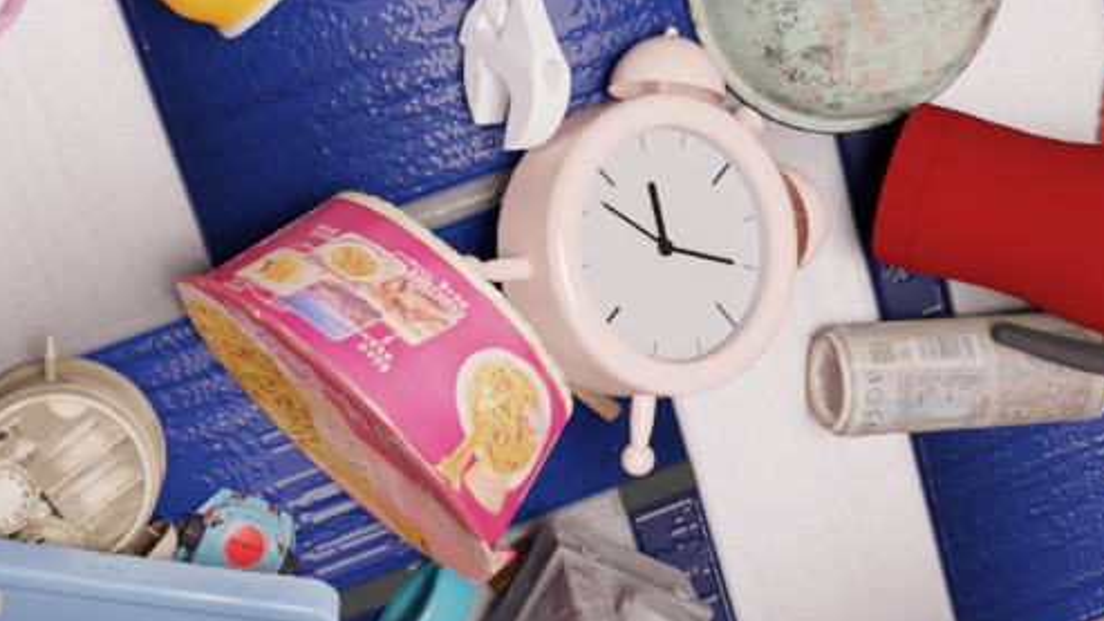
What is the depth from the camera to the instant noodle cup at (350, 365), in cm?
86.1
